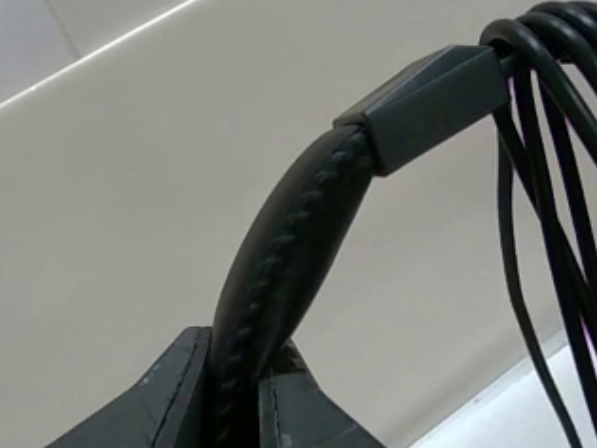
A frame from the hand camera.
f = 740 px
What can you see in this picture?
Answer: A stitched black padded band with a dark angular end piece, several looped black cables, dark gripper jaws and a pale surface behind them.
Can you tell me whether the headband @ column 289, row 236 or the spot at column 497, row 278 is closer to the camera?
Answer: The headband @ column 289, row 236 is the nearer one.
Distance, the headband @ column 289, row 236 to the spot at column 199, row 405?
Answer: They're about 29mm apart.
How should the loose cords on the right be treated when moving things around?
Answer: Gently, without snagging or pulling them
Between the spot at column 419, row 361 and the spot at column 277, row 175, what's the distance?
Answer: They're about 305mm apart.
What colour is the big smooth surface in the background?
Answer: Beige or off-white
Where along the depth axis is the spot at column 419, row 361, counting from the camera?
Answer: Approximately 817mm.
